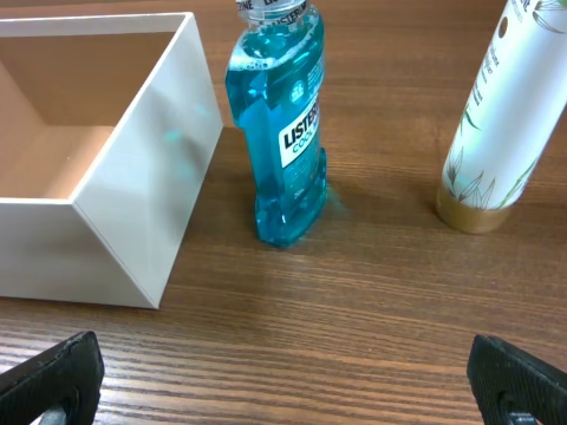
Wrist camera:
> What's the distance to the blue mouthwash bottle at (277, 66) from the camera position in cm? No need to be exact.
17 cm, roughly.
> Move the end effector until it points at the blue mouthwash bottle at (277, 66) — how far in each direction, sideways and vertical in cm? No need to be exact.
Move 1 cm to the left and 6 cm up.
